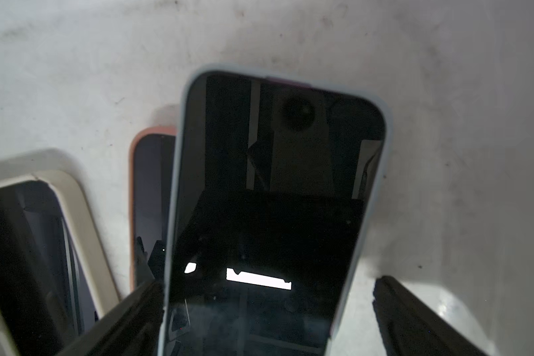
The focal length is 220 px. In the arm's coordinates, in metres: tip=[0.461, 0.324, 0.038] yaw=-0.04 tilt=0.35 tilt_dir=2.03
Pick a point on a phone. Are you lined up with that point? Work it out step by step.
Phone: pixel (245, 252)
Going straight down, the gripper lands at: (268, 291)
Offset right in the image ≈ -0.009 m
Offset up in the image ≈ 0.018 m
Image right, in the arm's axes = (cos(yaw), sin(yaw)) = (cos(-0.04), sin(-0.04)) = (0.999, -0.040)
Image up, in the arm's axes = (-sin(yaw), cos(yaw)) = (0.040, 0.999)
Move = offset right × image right + offset up × image up = -0.009 × (0.999, -0.040) + 0.018 × (0.040, 0.999) = (-0.008, 0.018) m
Goal = tip + move = (0.461, 0.324) + (-0.008, 0.018) = (0.453, 0.342) m
Length of the move = √((-0.008)² + 0.018²) = 0.01970 m
Lined up (within 0.02 m)? 0.01970 < 0.02, so yes
